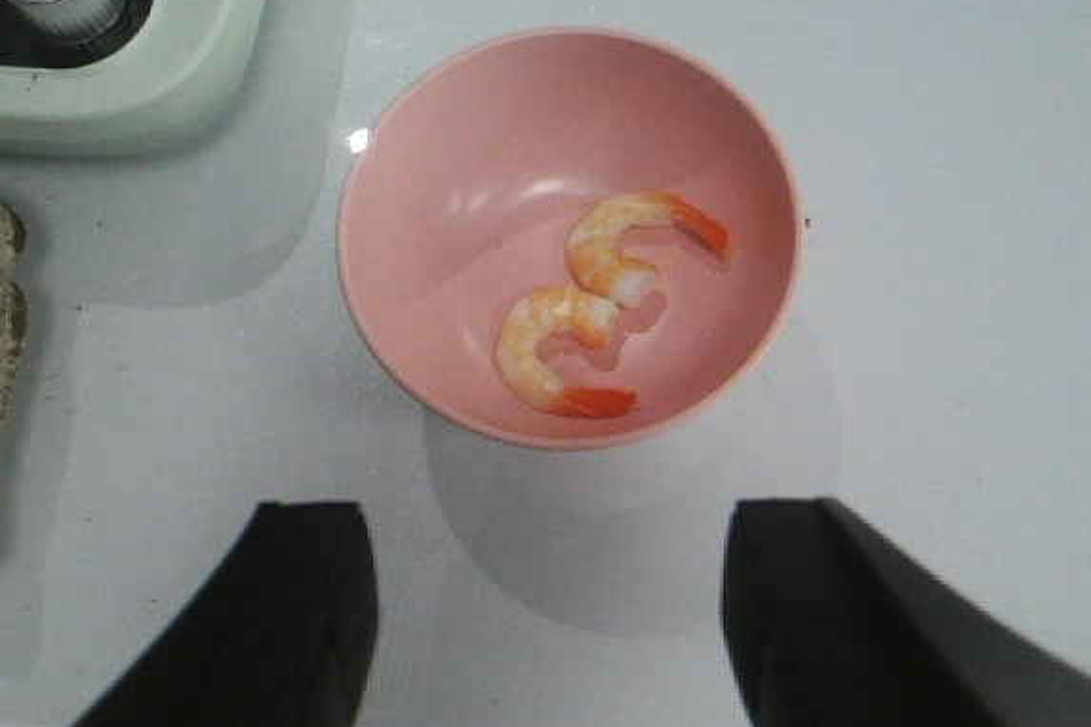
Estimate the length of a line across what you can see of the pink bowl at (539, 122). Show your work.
Real span ≈ 13.6 cm
Edges: (392, 374), (744, 101)
Apparent span = √((744 − 392)² + (374 − 101)²) = 445 px
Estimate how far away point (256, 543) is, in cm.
9.6
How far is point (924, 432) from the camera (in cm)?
30.9
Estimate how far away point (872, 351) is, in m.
0.320
